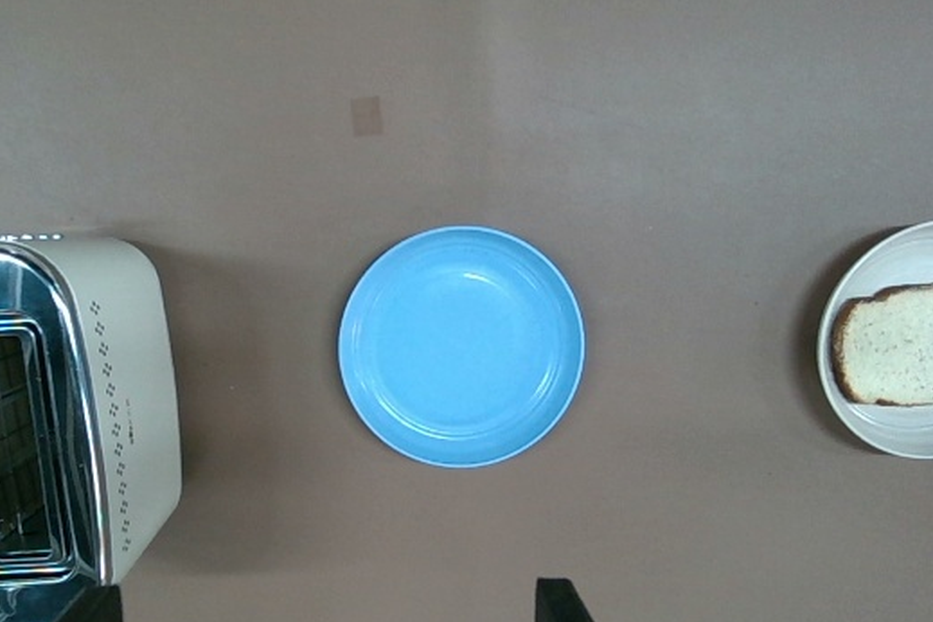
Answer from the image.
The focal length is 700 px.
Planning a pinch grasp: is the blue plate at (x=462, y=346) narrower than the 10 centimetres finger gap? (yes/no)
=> no
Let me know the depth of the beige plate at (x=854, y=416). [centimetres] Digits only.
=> 57.8
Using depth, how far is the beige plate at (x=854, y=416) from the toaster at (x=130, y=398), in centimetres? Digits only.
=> 57.8
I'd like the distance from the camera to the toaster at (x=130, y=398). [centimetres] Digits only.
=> 47.3
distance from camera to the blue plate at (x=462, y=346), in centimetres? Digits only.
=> 58.1
